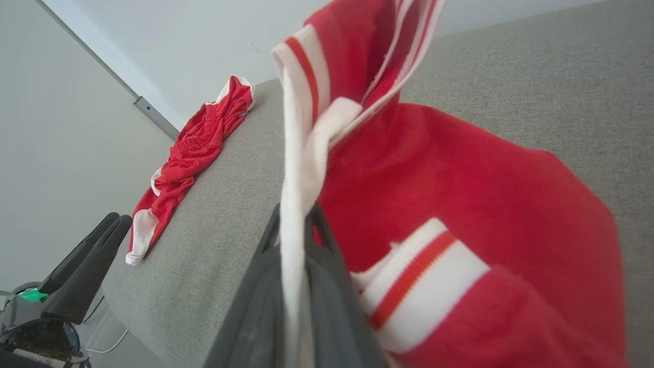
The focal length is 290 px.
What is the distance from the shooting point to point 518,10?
0.437 meters

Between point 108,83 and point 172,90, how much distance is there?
0.673 feet

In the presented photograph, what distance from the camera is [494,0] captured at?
0.438 meters

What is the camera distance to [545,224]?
0.159 m

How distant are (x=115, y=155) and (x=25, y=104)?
0.899 feet

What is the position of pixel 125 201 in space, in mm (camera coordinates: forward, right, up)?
(961, -708, -61)

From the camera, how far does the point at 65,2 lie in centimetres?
75.8

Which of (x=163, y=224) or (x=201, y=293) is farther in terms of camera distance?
(x=163, y=224)

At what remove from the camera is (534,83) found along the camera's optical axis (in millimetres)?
246

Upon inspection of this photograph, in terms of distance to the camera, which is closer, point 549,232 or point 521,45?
point 549,232

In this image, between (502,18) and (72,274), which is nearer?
(72,274)

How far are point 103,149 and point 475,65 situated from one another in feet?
3.526

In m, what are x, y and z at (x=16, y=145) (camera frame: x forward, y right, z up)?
(0.709, -0.865, 0.106)

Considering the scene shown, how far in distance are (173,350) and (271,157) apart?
22.7cm

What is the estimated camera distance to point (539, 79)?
0.246 m

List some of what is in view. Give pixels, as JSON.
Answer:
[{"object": "garment", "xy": [462, 202]}]

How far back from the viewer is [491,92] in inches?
10.26

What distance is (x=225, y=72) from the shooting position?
2.614 ft
